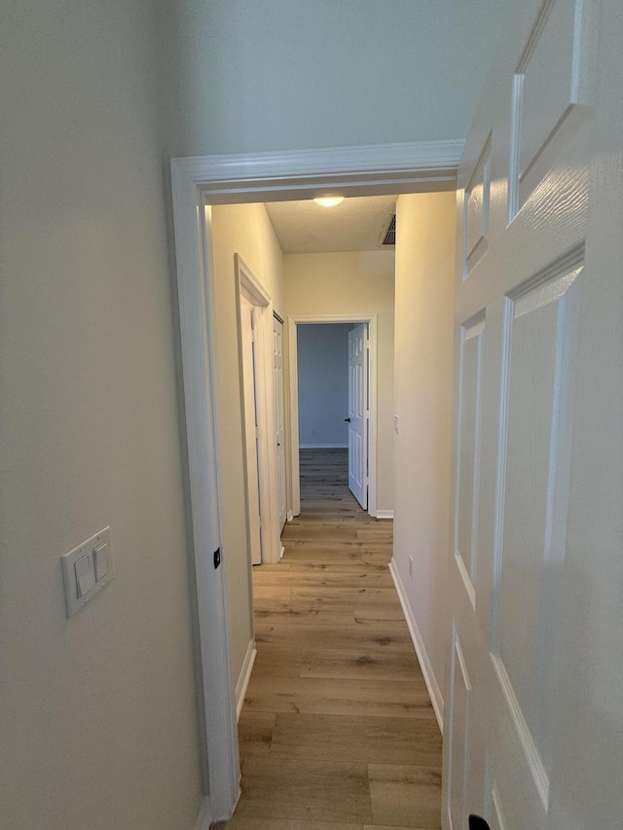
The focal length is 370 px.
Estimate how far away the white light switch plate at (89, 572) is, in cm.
69.5
